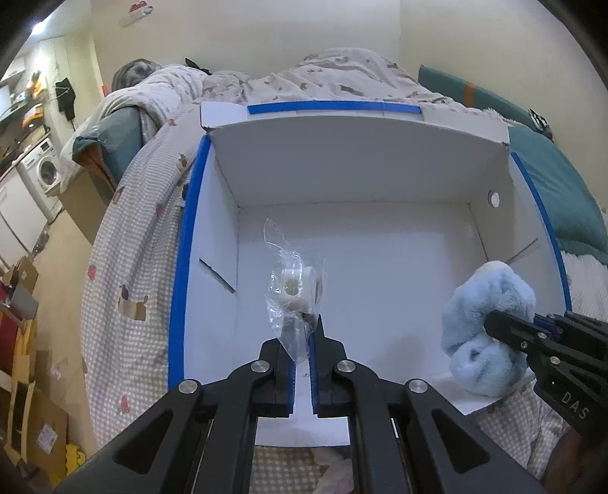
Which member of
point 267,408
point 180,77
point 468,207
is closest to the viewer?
point 267,408

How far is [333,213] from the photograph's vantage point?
27.6 cm

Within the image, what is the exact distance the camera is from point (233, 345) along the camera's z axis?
217mm

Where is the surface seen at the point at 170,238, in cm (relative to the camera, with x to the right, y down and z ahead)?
(-19.6, -3.1, 31.0)

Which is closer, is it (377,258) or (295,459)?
(295,459)

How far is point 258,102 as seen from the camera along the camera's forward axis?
78.1cm

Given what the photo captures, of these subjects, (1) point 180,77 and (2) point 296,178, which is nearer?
(2) point 296,178

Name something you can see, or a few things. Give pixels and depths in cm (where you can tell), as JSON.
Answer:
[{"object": "clear plastic bag", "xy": [292, 300]}, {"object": "bed", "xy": [129, 266], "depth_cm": 26.7}, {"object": "open white cardboard box", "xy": [353, 163], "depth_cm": 22.2}]

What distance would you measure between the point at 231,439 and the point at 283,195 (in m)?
0.25

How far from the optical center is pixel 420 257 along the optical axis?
25.1 centimetres

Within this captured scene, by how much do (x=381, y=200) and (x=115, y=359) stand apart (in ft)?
1.31

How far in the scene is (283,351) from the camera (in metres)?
0.09

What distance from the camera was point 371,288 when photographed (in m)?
0.24

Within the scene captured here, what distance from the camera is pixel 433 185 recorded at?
0.25m

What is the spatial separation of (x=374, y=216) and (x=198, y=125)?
52.5 cm

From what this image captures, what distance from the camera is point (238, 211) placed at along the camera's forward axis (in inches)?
10.82

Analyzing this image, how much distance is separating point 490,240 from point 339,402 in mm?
305

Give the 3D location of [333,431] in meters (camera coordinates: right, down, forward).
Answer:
(0.017, 0.095, 0.102)
